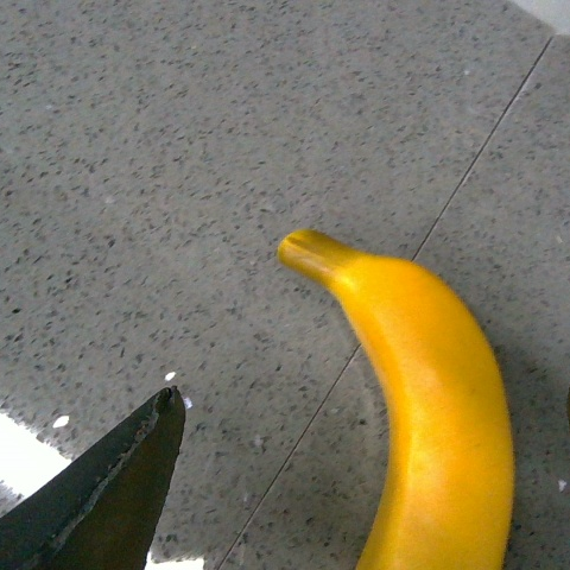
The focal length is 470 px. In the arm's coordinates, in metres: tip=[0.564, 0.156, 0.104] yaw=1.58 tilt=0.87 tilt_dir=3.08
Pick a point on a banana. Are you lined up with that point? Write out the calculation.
Banana: pixel (444, 511)
Where the gripper would land if lowered vertically: (326, 421)
Gap right in the image ≈ 0.030 m
Gap up in the image ≈ -0.025 m
Image right, in the arm's axes = (cos(yaw), sin(yaw)) = (cos(1.58), sin(1.58)) = (-0.009, 1.000)
Image up, in the arm's axes = (-sin(yaw), cos(yaw)) = (-1.000, -0.009)
Move = gap right × image right + gap up × image up = 0.030 × (-0.009, 1.000) + (-0.025) × (-1.000, -0.009) = (0.025, 0.030) m
New position = tip + move = (0.564, 0.156) + (0.025, 0.030) = (0.589, 0.186) m
Length of the move = √(0.025² + 0.030²) = 0.039 m
Lined up (within 0.02 m)? 0.039 ≥ 0.02, so no
